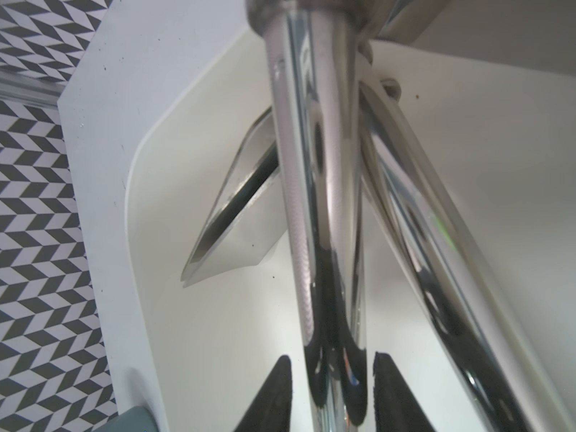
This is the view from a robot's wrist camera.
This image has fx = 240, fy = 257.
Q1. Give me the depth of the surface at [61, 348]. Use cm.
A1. 44.6 centimeters

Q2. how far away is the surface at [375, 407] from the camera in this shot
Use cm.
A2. 6.0 centimeters

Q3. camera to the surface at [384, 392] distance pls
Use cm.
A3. 5.9 centimeters

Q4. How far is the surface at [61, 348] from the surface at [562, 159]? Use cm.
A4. 64.8 centimeters

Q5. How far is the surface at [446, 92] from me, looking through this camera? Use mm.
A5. 102 millimeters

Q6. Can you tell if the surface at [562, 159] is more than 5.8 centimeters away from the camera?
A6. yes

